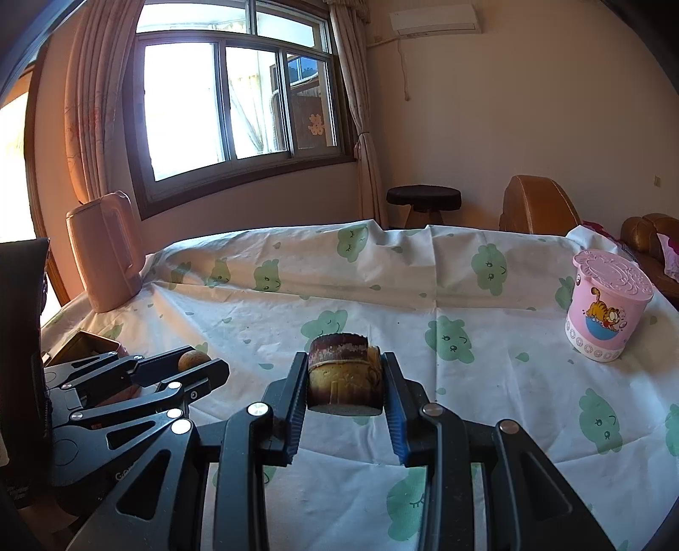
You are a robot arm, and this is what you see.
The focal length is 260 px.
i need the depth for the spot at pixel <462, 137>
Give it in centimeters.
about 175.8 centimeters

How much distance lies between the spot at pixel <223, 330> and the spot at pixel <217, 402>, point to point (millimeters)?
about 105 millimeters

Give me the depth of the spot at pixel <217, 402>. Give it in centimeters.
about 18.6 centimeters

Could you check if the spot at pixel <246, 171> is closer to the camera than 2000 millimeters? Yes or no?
yes

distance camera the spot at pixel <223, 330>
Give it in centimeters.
about 27.3 centimeters

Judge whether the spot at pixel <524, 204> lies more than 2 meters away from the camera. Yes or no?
no

